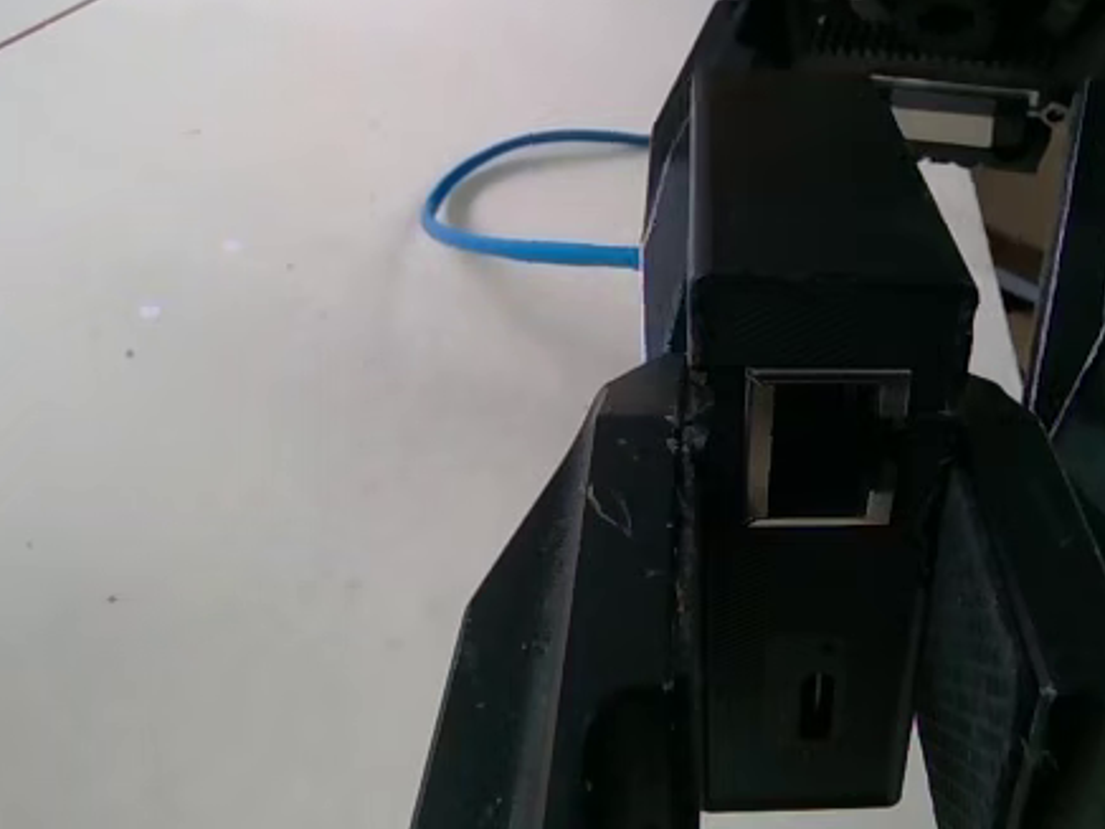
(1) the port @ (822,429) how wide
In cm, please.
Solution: 1.1
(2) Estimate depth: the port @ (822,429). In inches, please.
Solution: 3.1
